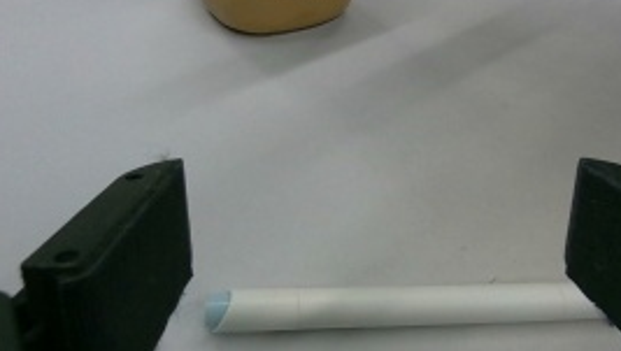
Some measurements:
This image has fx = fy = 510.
Question: The spot at pixel (84, 10) and the white marker at (394, 305): which one is nearer to the camera?
Answer: the white marker at (394, 305)

Question: What's the depth of the spot at pixel (126, 289) in this frame?
Answer: 7.5 centimetres

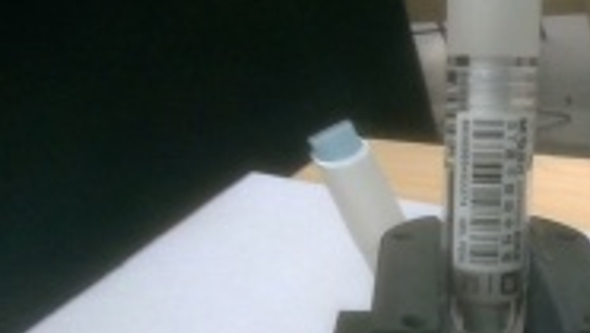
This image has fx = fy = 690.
Question: The white pen at (486, 166) and the pale blue cap at (337, 144): which one is nearer to the camera?
Answer: the white pen

Question: What's the depth of the spot at pixel (188, 55) in this frame?
Answer: 108.3 centimetres

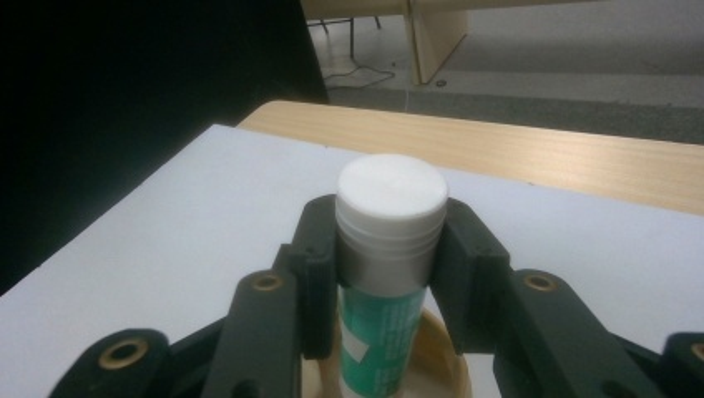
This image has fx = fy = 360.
Question: The green glue stick at (384, 274) and the spot at pixel (136, 43): which one is nearer to the camera?
Answer: the green glue stick at (384, 274)

Question: What's the depth of the spot at pixel (660, 92) in this frame?
Answer: 127.8 centimetres

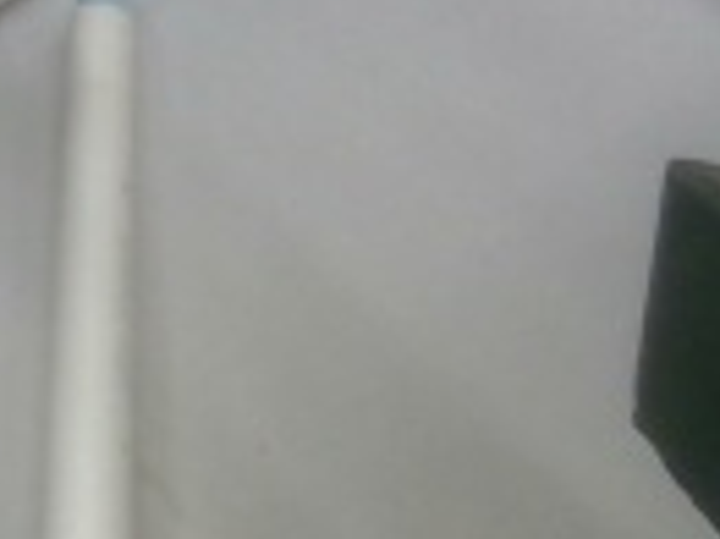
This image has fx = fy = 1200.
Question: The spot at pixel (46, 514) and the spot at pixel (294, 156): which one is nearer to the camera?
Answer: the spot at pixel (46, 514)

Question: What's the depth of the spot at pixel (480, 206) in this frame?
Answer: 20.6 centimetres

